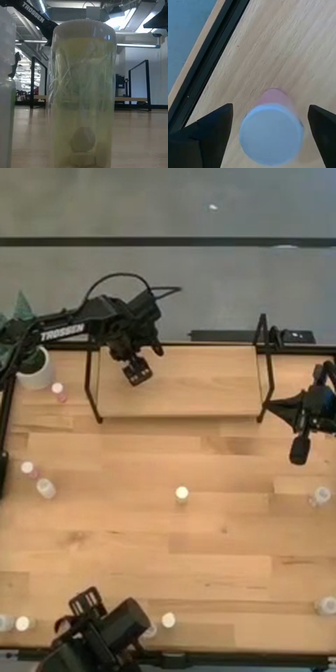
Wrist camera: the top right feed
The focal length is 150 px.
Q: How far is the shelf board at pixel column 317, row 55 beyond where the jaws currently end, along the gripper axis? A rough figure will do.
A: About 2 cm.
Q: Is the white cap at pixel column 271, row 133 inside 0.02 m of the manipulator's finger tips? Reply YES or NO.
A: NO
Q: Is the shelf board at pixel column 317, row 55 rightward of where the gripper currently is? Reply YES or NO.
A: YES
